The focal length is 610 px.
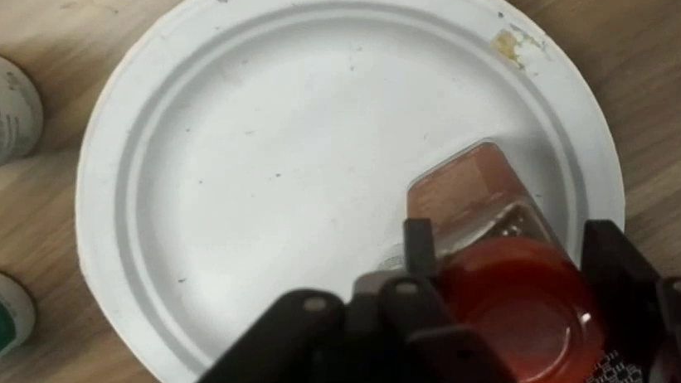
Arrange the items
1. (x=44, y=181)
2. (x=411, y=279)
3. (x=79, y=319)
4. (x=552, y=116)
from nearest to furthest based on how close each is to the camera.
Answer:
(x=411, y=279) < (x=552, y=116) < (x=44, y=181) < (x=79, y=319)

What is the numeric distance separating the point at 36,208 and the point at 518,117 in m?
0.209

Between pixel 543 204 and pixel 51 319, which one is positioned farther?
pixel 51 319

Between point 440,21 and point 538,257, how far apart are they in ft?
0.335

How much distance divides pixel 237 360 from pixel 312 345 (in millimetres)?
13

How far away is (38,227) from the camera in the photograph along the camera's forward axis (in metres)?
0.283

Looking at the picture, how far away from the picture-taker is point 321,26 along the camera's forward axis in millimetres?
226

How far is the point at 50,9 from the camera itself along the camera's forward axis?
24.8 centimetres

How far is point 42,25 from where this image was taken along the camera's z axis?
0.250 metres

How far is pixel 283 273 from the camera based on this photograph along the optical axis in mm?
274

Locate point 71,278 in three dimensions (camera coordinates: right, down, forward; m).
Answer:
(-0.121, 0.039, 0.290)

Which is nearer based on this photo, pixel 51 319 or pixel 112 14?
pixel 112 14

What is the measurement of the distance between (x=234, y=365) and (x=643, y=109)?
19.9 centimetres

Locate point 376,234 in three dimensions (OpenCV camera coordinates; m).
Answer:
(0.016, 0.018, 0.262)

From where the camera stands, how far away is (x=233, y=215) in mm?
266

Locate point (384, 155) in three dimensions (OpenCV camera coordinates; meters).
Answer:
(0.018, -0.015, 0.249)

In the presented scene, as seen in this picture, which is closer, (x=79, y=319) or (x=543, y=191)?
(x=543, y=191)

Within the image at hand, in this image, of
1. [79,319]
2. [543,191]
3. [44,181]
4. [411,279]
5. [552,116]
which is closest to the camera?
[411,279]

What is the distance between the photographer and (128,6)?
24.3cm

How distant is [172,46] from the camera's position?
8.75 inches

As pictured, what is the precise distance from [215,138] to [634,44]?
17.0cm

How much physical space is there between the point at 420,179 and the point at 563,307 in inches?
4.34

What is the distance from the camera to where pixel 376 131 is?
245mm
